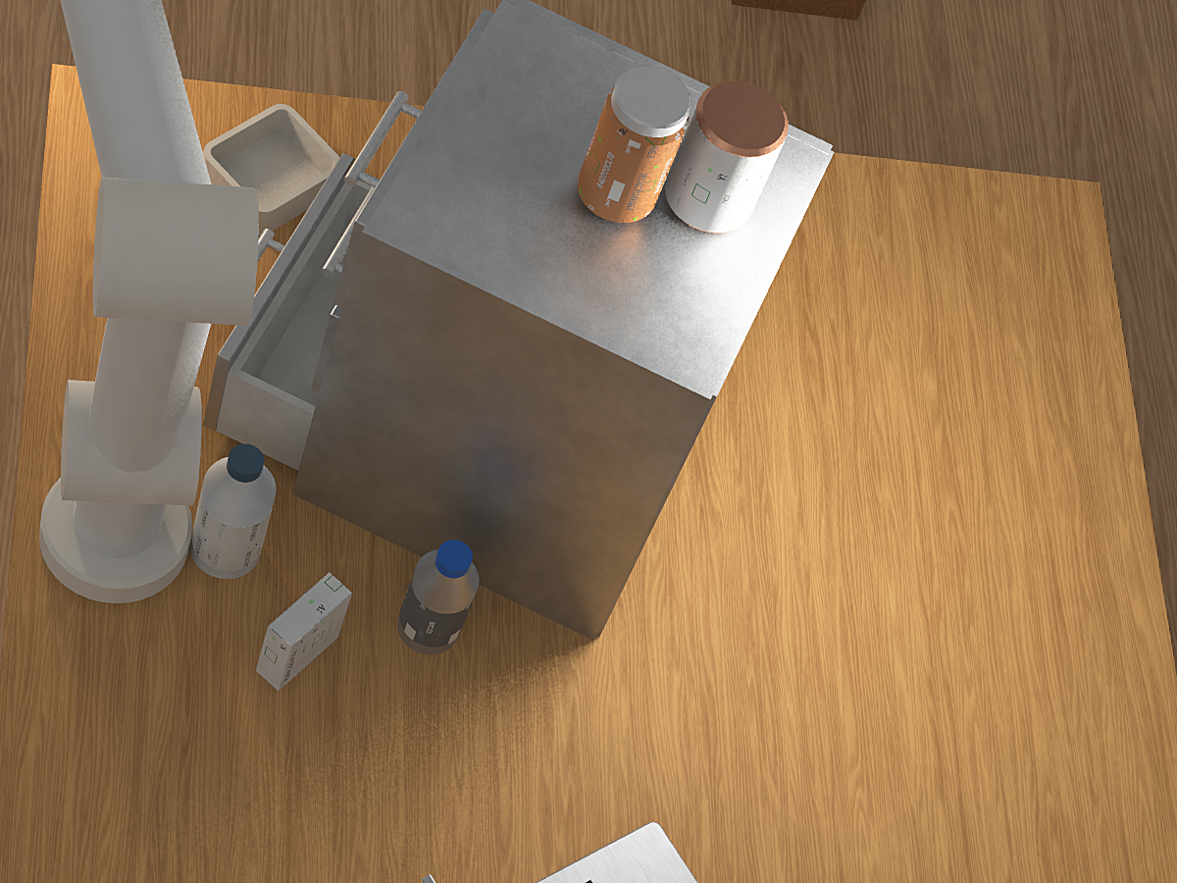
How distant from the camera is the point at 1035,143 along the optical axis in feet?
12.982

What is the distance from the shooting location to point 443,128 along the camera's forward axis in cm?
226.4

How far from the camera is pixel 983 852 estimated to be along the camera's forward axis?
8.193 ft

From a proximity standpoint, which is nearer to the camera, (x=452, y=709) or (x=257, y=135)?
(x=452, y=709)

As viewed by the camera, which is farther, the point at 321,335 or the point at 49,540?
the point at 321,335

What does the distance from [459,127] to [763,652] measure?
1.927 feet

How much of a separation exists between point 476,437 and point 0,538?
111.1cm

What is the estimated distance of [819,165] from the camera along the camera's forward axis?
2.331 meters

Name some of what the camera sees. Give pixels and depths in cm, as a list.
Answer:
- box [303, 631]: 236.6 cm
- bottle [232, 513]: 238.0 cm

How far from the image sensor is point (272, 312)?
8.190 ft

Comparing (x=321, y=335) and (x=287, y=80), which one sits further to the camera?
(x=287, y=80)

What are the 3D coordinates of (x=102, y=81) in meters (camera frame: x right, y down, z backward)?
(-0.355, -0.262, -2.068)

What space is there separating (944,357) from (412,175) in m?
0.738

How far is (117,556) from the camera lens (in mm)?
2416

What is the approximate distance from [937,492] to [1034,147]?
54.20 inches

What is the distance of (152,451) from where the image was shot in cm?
225.3

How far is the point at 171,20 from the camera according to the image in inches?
146.92

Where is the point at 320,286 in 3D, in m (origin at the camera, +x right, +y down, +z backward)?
(-0.250, -0.144, -2.636)
